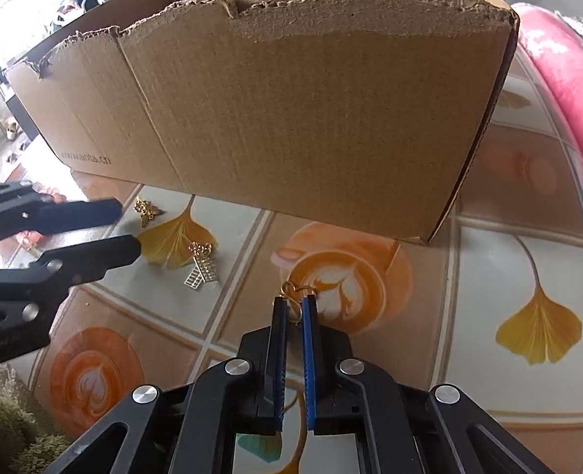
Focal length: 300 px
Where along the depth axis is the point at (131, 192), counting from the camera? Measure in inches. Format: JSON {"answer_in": 7.8}
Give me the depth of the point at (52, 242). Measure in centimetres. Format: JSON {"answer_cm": 17.6}
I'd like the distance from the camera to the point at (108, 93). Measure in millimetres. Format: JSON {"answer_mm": 127}
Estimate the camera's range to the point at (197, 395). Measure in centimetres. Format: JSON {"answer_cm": 7.1}
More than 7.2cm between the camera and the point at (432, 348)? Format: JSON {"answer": true}
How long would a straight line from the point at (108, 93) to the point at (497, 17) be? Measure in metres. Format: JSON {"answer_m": 0.175}
